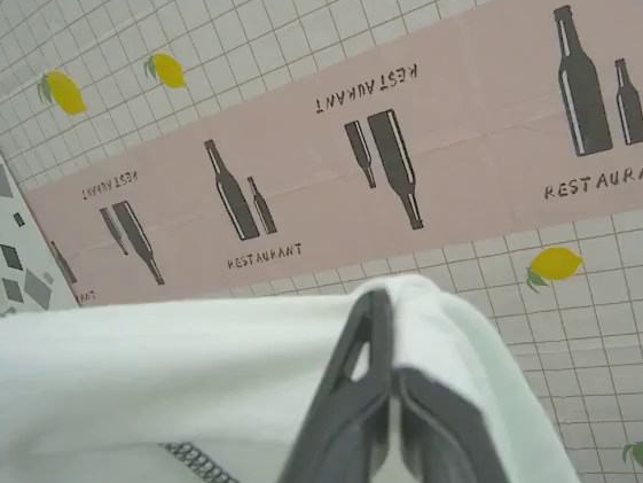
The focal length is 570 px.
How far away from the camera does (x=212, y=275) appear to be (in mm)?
1123

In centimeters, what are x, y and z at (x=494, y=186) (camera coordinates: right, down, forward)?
(24.9, -7.9, 78.8)

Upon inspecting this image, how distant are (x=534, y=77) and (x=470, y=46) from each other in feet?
0.309

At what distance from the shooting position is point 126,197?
114.9 centimetres

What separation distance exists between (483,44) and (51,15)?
31.13 inches

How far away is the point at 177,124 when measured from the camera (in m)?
1.019

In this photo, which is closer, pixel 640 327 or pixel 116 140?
pixel 640 327

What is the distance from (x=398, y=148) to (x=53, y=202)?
2.658 feet

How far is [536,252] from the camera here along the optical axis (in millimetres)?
791

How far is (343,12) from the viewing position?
801 millimetres

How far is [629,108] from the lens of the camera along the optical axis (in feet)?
2.192

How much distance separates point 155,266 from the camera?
3.900ft

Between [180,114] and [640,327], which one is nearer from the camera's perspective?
[640,327]

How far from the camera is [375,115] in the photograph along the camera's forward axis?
83.8cm

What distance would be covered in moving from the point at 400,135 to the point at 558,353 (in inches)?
16.20

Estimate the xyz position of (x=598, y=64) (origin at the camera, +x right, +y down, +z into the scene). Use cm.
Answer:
(34.4, -21.9, 66.9)

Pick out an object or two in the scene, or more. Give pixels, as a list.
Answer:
- garment (100, 419)
